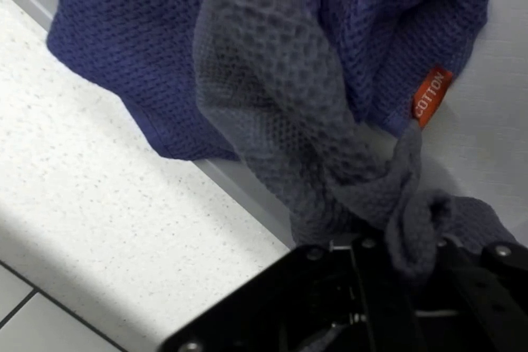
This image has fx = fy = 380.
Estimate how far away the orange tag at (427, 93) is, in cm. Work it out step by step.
True span ≈ 1.7 cm
Edge pixels: (417, 87), (441, 102)
Apparent span = √((441 − 417)² + (102 − 87)²) = 28 px
Depth = focal length × true span / apparent span = 380 × 1.7 / 28 = 23.1 cm
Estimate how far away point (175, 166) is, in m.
0.299
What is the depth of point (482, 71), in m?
0.221
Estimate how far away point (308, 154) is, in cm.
15.3
